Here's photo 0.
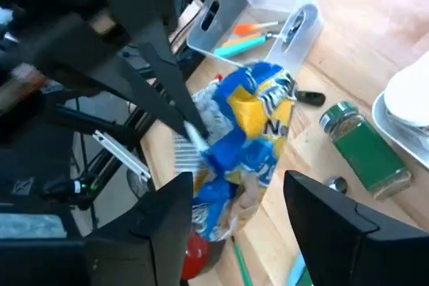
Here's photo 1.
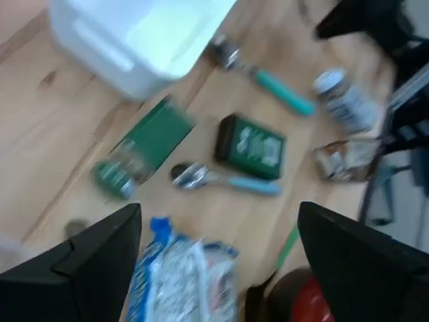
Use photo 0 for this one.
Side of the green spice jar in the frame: right.
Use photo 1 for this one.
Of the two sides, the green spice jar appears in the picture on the left.
